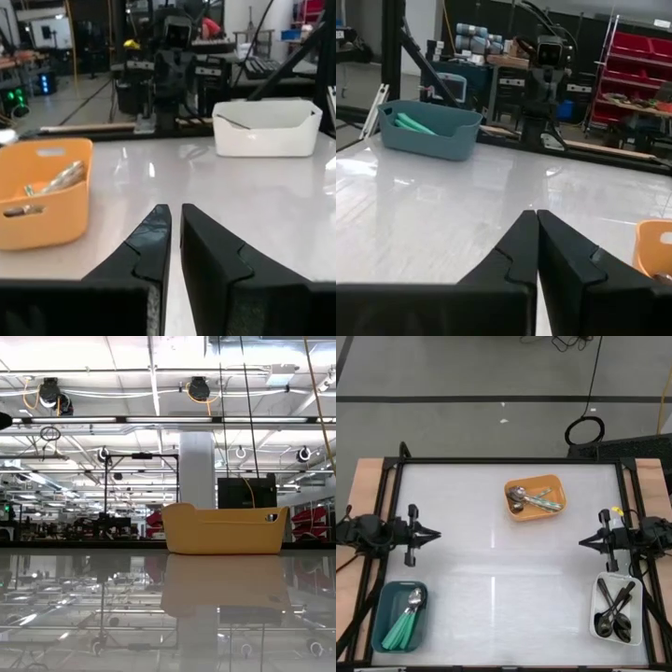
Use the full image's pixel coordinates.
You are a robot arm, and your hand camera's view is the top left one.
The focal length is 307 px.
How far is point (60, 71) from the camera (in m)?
3.871
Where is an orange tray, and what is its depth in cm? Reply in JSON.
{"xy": [44, 212], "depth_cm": 35.0}
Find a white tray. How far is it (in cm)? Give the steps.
Location: (266, 133)
Endpoints: (213, 127), (318, 127)
Size in pixels = 318 − 213 = 105 px
True size ≈ 18.4 cm
Distance from the camera = focal length × true size ÷ size in pixels = 307 × 18.4 ÷ 105 = 53.8 cm
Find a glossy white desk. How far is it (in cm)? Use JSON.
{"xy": [283, 218], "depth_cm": 39.0}
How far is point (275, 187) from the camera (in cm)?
46.4
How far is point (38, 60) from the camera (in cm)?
374.7
